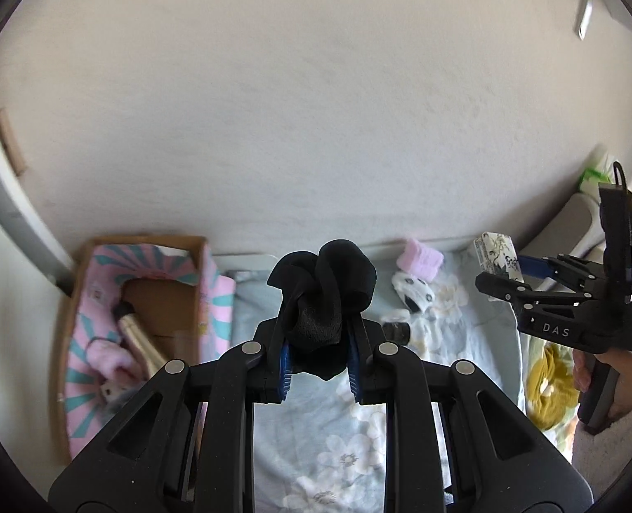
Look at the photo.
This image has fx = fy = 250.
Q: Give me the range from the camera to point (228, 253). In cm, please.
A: I'd say 30.3 centimeters.
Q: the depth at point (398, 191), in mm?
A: 264 millimeters from the camera.
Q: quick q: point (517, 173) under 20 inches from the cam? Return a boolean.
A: True
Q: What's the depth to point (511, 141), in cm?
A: Roughly 21.5 centimeters.
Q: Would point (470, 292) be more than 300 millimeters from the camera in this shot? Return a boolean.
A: True
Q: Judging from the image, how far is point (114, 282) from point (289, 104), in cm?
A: They're about 32.1 centimeters apart.
